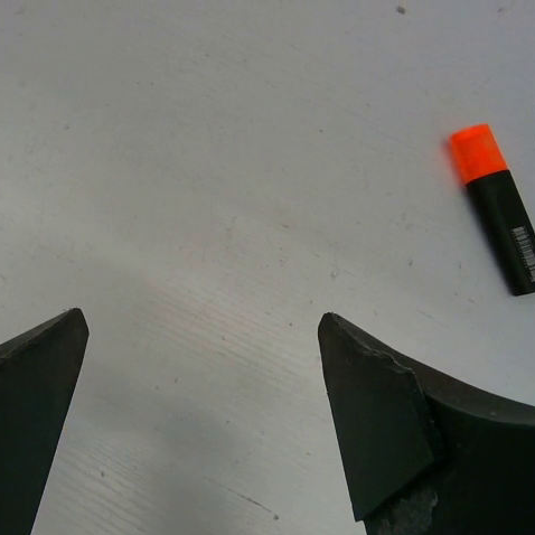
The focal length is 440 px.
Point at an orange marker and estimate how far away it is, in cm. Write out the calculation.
Location: (491, 189)
Edges: (467, 129), (533, 292)
Apparent size = √((533 − 467)² + (292 − 129)²) = 176 px
True size ≈ 10.4 cm
Distance = focal length × true size / apparent size = 440 × 10.4 / 176 = 26.0 cm
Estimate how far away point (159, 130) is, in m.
0.27
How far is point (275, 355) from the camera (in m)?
0.24
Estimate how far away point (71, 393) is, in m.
0.14
